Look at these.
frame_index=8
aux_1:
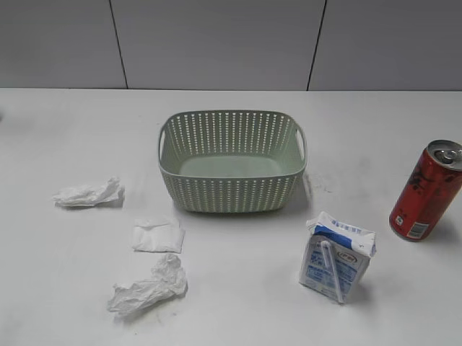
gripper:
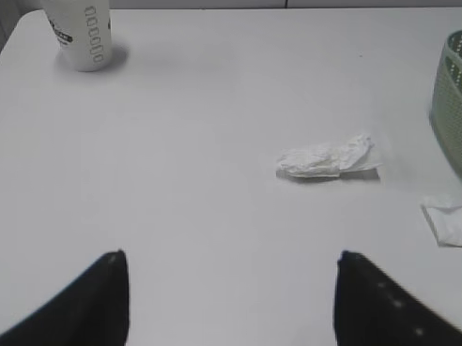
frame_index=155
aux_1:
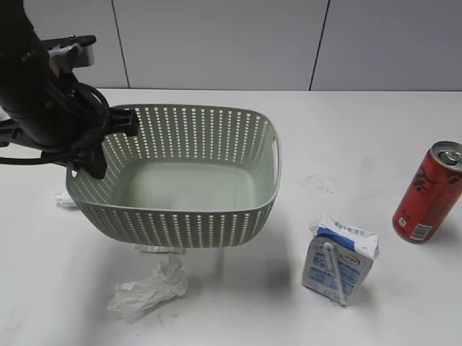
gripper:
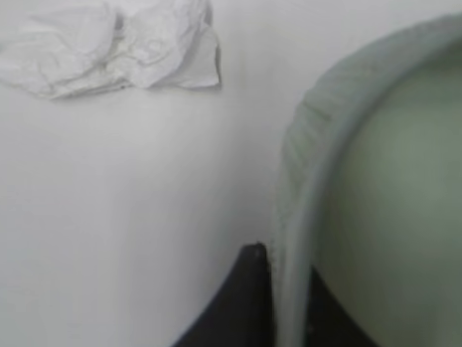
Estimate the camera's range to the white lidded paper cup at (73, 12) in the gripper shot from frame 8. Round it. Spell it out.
fifty-one centimetres
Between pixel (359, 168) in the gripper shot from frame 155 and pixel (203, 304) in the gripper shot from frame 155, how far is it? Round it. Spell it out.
thirteen centimetres
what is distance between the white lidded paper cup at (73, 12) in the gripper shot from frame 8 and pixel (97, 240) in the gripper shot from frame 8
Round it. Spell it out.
twenty-six centimetres
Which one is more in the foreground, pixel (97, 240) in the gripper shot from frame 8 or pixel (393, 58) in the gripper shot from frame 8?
pixel (97, 240) in the gripper shot from frame 8
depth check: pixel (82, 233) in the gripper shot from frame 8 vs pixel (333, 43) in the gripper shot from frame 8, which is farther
pixel (333, 43) in the gripper shot from frame 8
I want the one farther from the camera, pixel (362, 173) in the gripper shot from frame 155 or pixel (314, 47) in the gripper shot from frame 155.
pixel (314, 47) in the gripper shot from frame 155
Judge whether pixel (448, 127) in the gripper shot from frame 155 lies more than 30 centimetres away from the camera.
no
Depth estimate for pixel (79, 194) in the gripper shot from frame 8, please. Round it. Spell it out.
forty-four centimetres
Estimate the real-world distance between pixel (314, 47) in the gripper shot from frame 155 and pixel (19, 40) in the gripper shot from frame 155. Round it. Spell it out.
thirteen centimetres
